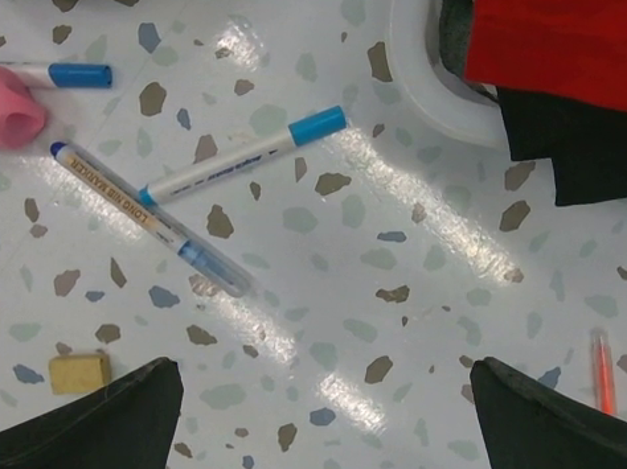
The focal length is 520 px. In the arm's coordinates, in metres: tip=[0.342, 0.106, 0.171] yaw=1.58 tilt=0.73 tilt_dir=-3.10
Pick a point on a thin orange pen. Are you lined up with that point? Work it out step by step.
Thin orange pen: pixel (602, 357)
Spot straight below the gripper: (334, 294)
Gap right in the picture ≈ 0.160 m
Gap up in the picture ≈ -0.036 m
Picture right, in the arm's axes = (cos(yaw), sin(yaw)) = (cos(1.58), sin(1.58)) = (-0.009, 1.000)
Picture up, in the arm's axes = (-sin(yaw), cos(yaw)) = (-1.000, -0.009)
Move = gap right · picture right + gap up · picture up = 0.160 · (-0.009, 1.000) + (-0.036) · (-1.000, -0.009) = (0.035, 0.160) m
Target = tip + move = (0.342, 0.106) + (0.035, 0.160) = (0.377, 0.266) m
Length of the move = √(0.035² + 0.160²) = 0.164 m
Lined up (within 0.02 m)? 0.164 ≥ 0.02, so no
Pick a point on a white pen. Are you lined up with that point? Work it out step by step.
White pen: pixel (326, 122)
Spot straight below the gripper: (334, 294)
Gap right in the picture ≈ -0.004 m
Gap up in the picture ≈ 0.096 m
Picture right, in the arm's axes = (cos(yaw), sin(yaw)) = (cos(1.58), sin(1.58)) = (-0.009, 1.000)
Picture up, in the arm's axes = (-sin(yaw), cos(yaw)) = (-1.000, -0.009)
Move = gap right · picture right + gap up · picture up = -0.004 · (-0.009, 1.000) + 0.096 · (-1.000, -0.009) = (-0.096, -0.005) m
Target = tip + move = (0.342, 0.106) + (-0.096, -0.005) = (0.246, 0.101) m
Length of the move = √((-0.096)² + (-0.005)²) = 0.096 m
Lined up (within 0.02 m)? 0.096 ≥ 0.02, so no
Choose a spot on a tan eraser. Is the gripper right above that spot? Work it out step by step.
Tan eraser: pixel (76, 373)
Spot straight below the gripper: (334, 294)
Gap right in the picture ≈ -0.154 m
Gap up in the picture ≈ -0.048 m
Picture right, in the arm's axes = (cos(yaw), sin(yaw)) = (cos(1.58), sin(1.58)) = (-0.009, 1.000)
Picture up, in the arm's axes = (-sin(yaw), cos(yaw)) = (-1.000, -0.009)
Move = gap right · picture right + gap up · picture up = -0.154 · (-0.009, 1.000) + (-0.048) · (-1.000, -0.009) = (0.049, -0.154) m
Target = tip + move = (0.342, 0.106) + (0.049, -0.154) = (0.391, -0.048) m
Length of the move = √(0.049² + (-0.154)²) = 0.162 m
Lined up (within 0.02 m)? 0.162 ≥ 0.02, so no
